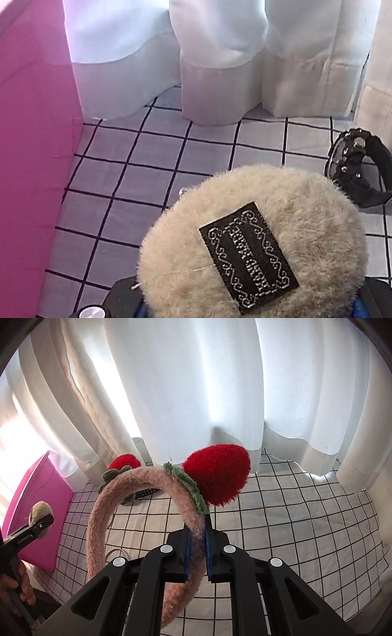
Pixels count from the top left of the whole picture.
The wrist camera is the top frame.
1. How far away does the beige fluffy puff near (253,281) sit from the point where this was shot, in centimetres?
8.0 cm.
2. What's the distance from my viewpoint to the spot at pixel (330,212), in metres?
0.088 m.
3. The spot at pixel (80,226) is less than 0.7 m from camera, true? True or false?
True.
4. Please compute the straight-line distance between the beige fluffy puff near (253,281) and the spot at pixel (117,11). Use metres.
0.272 m.
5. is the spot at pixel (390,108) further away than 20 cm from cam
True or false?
True.
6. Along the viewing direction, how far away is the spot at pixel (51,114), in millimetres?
263 mm.
